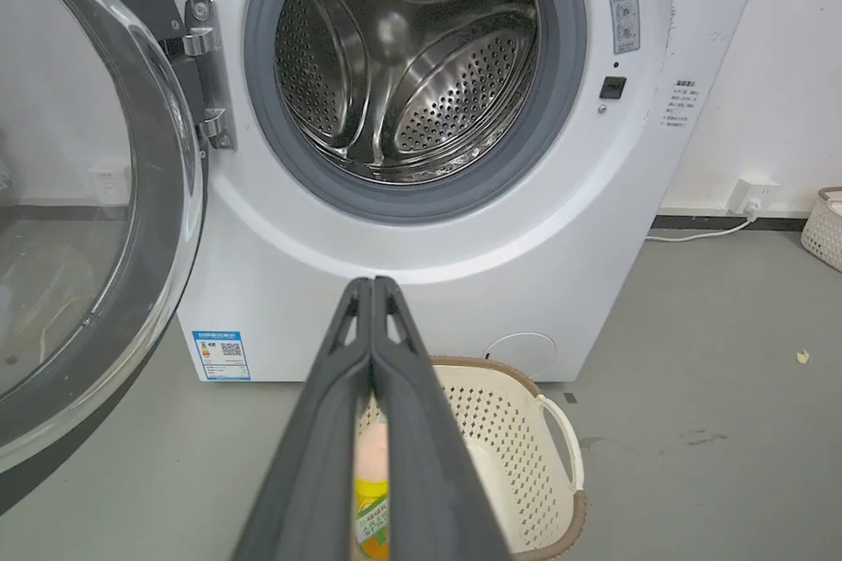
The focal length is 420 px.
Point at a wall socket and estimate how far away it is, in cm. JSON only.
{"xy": [754, 188], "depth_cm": 102.3}
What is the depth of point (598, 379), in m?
0.720
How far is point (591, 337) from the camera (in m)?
0.611
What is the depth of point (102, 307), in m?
0.312
